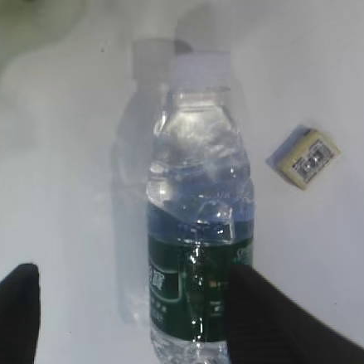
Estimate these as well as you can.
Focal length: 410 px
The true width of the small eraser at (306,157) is 2.2 centimeters.
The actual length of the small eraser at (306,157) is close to 3.3 centimeters.
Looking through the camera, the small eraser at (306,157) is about 24.8 centimeters away.
